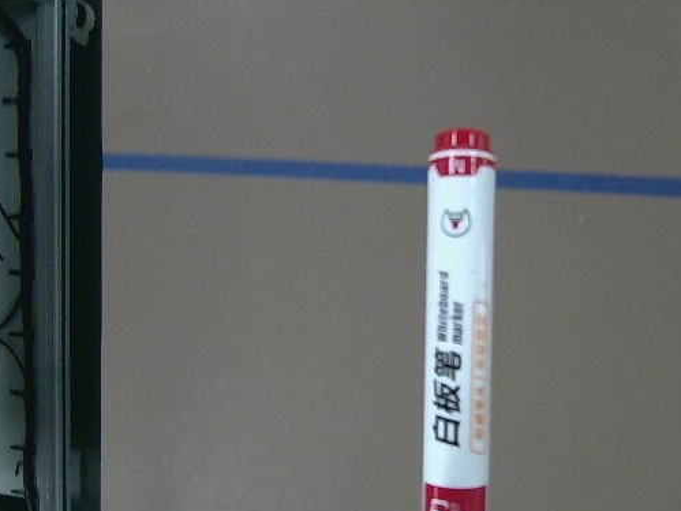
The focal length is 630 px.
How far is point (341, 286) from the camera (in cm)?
35.6
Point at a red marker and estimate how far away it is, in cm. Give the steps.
Position in the image: (461, 178)
Edges: (425, 378), (489, 380)
Size in pixels = √((489 - 425)² + (380 - 378)²) = 64 px
Actual size ≈ 1.2 cm
Distance from the camera = focal length · actual size / size in pixels = 630 · 1.2 / 64 = 11.8 cm
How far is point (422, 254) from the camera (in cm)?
34.7
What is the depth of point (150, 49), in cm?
35.9
